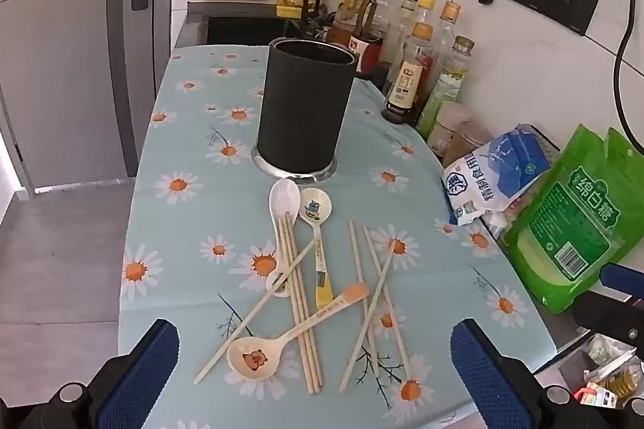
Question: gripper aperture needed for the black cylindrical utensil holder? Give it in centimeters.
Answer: To grasp the black cylindrical utensil holder, the gripper must open about 10.0 cm.

